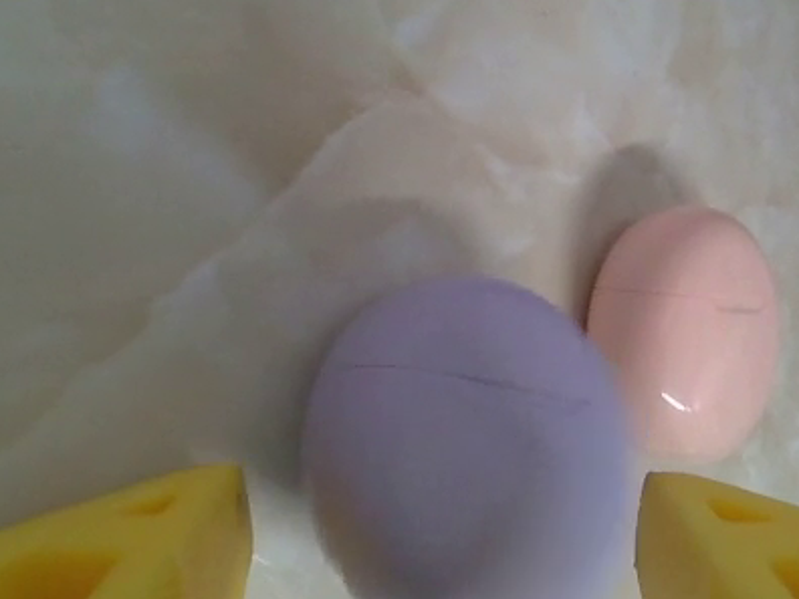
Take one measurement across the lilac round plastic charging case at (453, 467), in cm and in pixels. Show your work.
Physical size ~ 4.4 cm
Edge pixels: (309, 484), (630, 448)
Size in pixels = sqrt((630 - 309)**2 + (484 - 448)**2) = 323 px
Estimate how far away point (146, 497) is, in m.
0.081
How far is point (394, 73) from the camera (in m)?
0.120
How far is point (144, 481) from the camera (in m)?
0.093
